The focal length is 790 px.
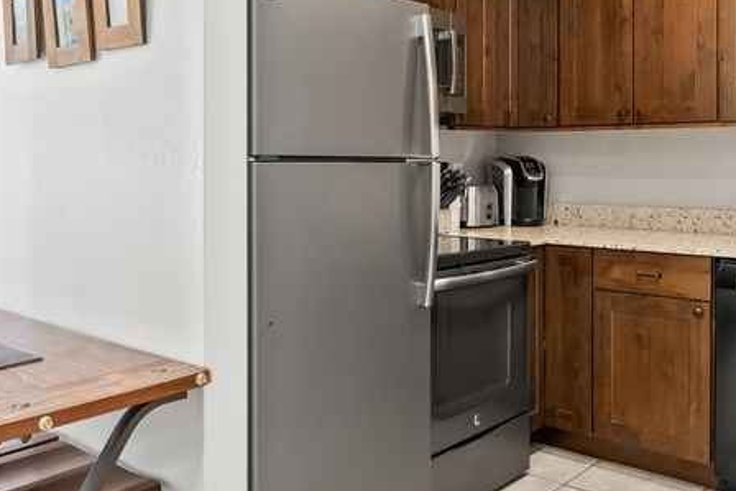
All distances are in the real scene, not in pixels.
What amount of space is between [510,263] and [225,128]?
1573 mm

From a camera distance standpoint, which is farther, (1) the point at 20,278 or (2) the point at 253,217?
(1) the point at 20,278

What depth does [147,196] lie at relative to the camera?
2056 mm

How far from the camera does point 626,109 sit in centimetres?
361

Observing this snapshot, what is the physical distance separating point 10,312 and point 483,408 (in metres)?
1.72

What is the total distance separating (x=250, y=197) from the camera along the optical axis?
6.65 ft

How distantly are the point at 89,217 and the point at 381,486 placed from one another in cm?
119

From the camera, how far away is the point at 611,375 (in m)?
3.37

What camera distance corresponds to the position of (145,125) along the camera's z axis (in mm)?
2043

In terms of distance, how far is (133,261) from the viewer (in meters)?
2.11

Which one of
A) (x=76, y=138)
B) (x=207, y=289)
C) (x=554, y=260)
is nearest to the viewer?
(x=207, y=289)

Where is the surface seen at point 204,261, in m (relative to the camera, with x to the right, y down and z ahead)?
(-0.39, 0.03, 1.92)

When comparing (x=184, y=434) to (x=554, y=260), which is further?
(x=554, y=260)

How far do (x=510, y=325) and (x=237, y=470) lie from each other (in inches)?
58.7

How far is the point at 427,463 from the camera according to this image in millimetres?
2695

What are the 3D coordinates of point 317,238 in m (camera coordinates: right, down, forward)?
(-0.14, -0.02, 2.20)

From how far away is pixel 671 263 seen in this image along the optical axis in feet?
10.3

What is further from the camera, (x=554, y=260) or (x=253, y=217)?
(x=554, y=260)

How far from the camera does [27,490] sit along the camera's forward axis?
6.57 feet

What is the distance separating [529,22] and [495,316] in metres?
1.62

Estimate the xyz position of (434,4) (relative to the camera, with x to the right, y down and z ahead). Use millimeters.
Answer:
(287, -1052, 3356)

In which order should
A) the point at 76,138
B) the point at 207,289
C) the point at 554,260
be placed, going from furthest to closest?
the point at 554,260
the point at 76,138
the point at 207,289

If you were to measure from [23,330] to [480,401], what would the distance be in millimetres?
1630
